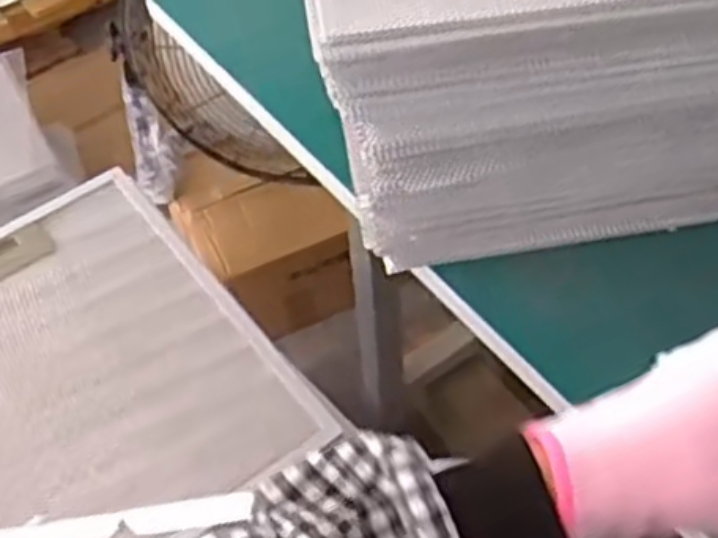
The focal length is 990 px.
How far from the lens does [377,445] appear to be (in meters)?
0.347

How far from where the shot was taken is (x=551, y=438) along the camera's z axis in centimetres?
34.1

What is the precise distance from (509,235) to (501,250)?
0.55 inches

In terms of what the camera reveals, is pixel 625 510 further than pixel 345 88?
No

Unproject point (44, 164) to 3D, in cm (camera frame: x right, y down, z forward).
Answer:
(-46.9, -15.8, 149.4)

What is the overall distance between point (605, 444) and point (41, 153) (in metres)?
1.318

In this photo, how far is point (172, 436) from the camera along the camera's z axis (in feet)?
2.452

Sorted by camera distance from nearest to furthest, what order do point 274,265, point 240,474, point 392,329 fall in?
point 240,474
point 392,329
point 274,265

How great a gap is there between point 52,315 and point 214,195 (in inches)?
26.11

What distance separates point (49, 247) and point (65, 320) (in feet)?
0.261

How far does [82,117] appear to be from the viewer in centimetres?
185.3

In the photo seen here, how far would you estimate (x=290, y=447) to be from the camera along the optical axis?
0.733 meters

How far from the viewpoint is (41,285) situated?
0.839 meters

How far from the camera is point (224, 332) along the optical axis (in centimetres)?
79.7

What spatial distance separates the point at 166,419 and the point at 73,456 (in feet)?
0.228

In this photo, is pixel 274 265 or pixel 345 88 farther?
pixel 274 265

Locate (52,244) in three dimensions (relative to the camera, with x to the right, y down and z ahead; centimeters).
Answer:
(-26.2, -2.2, 86.3)

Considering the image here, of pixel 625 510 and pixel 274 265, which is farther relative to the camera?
pixel 274 265

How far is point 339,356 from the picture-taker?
153.5cm

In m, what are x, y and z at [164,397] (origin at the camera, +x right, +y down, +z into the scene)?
(-0.147, 0.096, 0.767)

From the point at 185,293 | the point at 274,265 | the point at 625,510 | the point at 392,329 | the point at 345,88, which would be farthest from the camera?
the point at 274,265

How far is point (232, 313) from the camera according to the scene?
2.661ft

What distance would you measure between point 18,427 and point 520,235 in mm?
401
